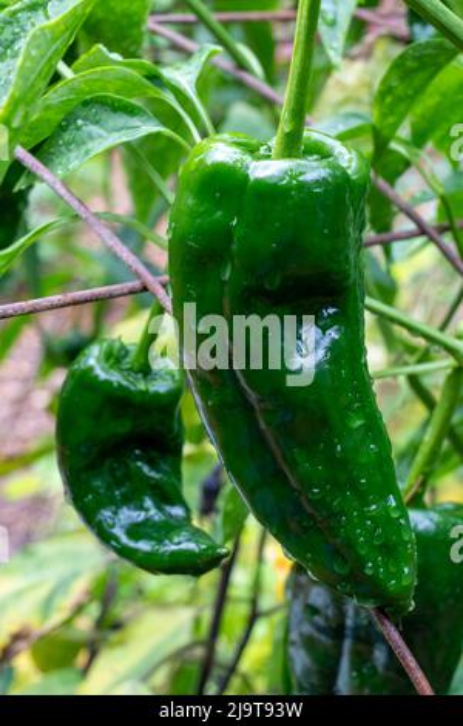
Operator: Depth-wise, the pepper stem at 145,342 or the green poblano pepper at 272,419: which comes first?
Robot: The green poblano pepper
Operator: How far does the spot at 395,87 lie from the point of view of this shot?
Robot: 49.4 cm
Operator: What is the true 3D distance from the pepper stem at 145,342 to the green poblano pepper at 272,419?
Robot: 10.6 cm
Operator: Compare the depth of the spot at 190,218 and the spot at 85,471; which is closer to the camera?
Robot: The spot at 190,218
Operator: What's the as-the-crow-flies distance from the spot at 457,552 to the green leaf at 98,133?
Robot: 16.2 cm
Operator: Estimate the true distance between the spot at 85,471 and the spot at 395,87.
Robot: 14.9 cm
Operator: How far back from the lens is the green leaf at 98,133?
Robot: 44.4 cm
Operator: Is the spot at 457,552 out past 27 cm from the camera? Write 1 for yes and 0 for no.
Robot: 1
